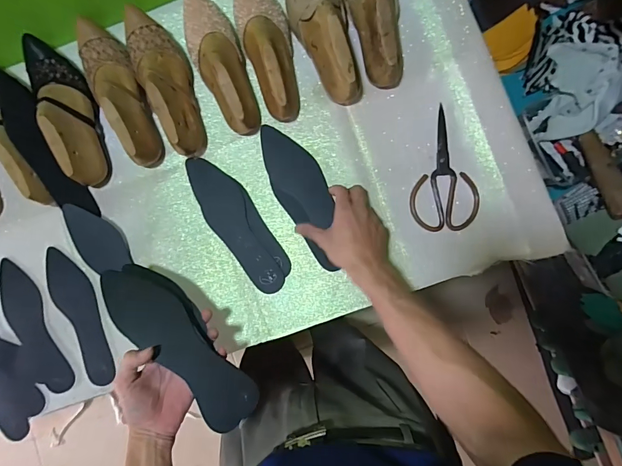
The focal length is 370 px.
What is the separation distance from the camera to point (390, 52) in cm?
55.4

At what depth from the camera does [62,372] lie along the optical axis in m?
0.633

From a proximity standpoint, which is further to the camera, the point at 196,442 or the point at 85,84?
the point at 196,442

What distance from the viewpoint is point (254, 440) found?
0.554 meters

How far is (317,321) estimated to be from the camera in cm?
63.1

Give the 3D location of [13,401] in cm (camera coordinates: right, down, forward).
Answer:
(-53.1, 30.0, 62.5)

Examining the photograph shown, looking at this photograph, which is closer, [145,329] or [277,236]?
[145,329]

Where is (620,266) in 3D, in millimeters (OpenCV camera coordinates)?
(543, 59, 695)

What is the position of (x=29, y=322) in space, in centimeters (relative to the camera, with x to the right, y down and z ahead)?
(-51.4, 16.2, 64.1)

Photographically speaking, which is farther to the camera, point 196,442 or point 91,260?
point 196,442

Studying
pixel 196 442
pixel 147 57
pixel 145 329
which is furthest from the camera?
pixel 196 442

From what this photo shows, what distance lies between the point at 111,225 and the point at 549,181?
31.16 inches

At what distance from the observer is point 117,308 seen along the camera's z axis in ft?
1.708

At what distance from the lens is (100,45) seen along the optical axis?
1.932 ft

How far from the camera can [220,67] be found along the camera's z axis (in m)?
0.547

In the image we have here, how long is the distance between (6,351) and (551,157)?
3.470 ft

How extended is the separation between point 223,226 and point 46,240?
333 mm

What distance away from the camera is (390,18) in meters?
0.556

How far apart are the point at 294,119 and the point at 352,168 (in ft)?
0.426

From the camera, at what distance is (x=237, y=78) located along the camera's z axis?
0.584 meters

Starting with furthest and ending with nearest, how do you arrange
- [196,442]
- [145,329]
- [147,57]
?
[196,442]
[147,57]
[145,329]

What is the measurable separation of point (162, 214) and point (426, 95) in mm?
498

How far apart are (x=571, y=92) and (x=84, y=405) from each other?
1.856 metres
